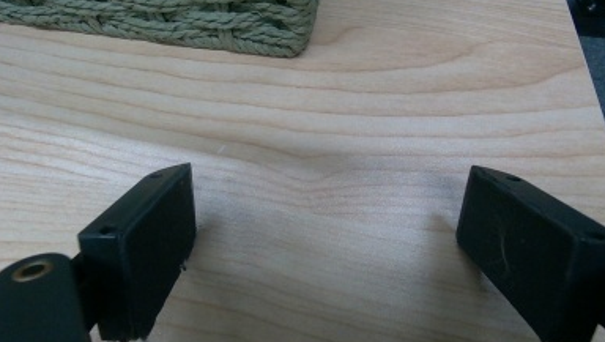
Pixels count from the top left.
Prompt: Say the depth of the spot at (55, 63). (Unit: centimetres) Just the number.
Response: 13.2

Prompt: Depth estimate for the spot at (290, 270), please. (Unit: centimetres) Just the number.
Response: 9.7

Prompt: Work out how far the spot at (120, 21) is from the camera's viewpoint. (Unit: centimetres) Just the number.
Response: 13.1

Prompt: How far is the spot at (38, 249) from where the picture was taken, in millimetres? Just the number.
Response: 98

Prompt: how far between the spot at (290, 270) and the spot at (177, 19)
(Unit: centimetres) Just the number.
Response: 9.9

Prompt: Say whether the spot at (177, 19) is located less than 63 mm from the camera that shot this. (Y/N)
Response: N

